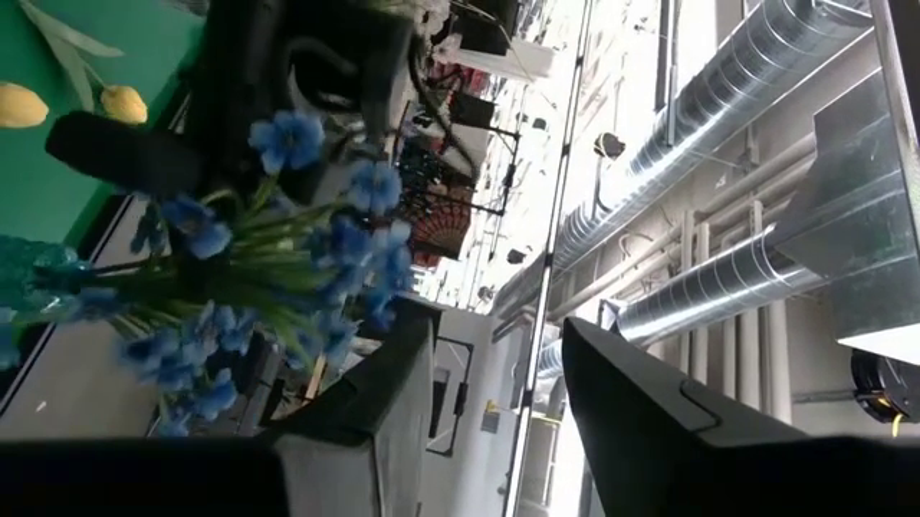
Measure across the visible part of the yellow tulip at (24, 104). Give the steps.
True span ≈ 3.1 cm
Edges: (24, 88), (24, 127)
Span in pixels = 127 - 88 = 39 px
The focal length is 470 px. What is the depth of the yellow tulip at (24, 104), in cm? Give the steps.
Depth = focal length · true span / span in pixels = 470 · 3.1 / 39 = 37.4 cm
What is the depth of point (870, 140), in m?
1.464
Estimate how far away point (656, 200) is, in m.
3.454
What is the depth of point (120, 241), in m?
0.596
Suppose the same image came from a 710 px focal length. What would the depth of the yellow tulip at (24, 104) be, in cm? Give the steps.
Depth = focal length · true span / span in pixels = 710 · 3.1 / 39 = 56.4 cm
